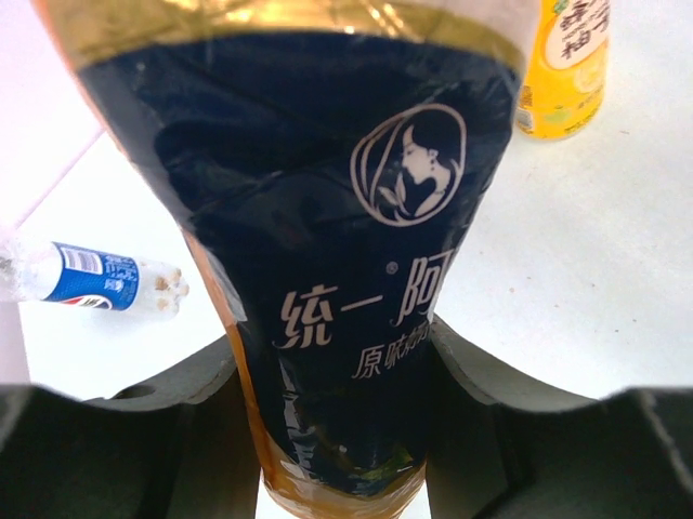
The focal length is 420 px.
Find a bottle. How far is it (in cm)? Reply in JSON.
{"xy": [39, 270], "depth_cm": 34.6}
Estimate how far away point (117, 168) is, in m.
0.598
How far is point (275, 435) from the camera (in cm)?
9.6
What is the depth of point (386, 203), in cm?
6.0
